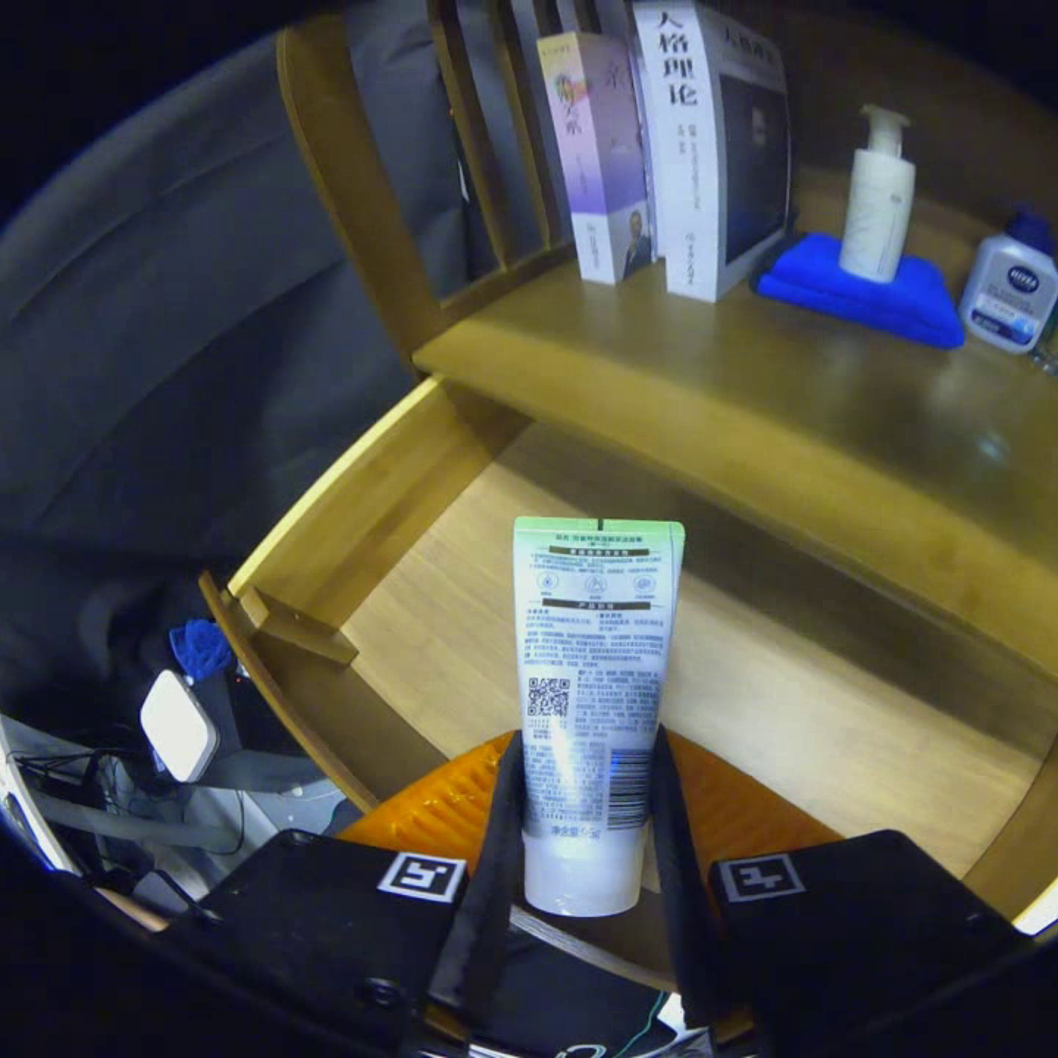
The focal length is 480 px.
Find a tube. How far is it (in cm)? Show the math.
Location: (592, 689)
Opposite edges: (520, 717), (659, 717)
Size in pixels = 659 - 520 = 139 px
Physical size ≈ 3.6 cm
Depth = focal length · physical size / size in pixels = 480 · 3.6 / 139 = 12.4 cm
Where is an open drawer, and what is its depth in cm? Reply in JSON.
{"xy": [410, 589], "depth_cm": 31.3}
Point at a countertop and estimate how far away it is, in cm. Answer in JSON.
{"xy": [823, 425], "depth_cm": 19.6}
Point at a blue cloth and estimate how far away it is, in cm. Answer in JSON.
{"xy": [869, 301], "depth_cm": 22.1}
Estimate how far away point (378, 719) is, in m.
0.238
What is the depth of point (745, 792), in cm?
9.7
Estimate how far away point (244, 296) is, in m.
0.486
